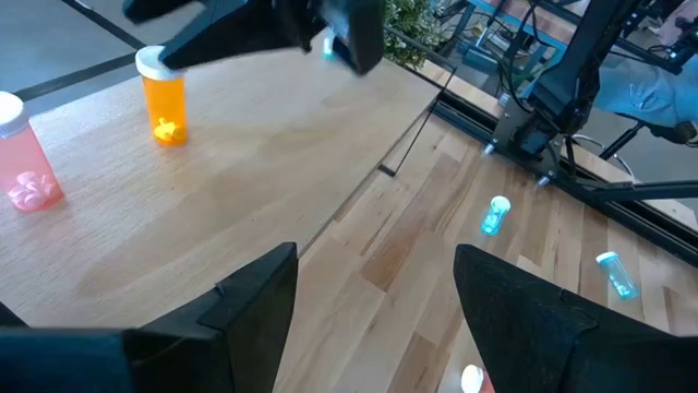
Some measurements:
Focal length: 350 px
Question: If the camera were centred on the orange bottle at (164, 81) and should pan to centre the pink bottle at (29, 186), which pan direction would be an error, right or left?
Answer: right

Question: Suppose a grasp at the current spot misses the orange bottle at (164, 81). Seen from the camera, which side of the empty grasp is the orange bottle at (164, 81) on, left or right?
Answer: left

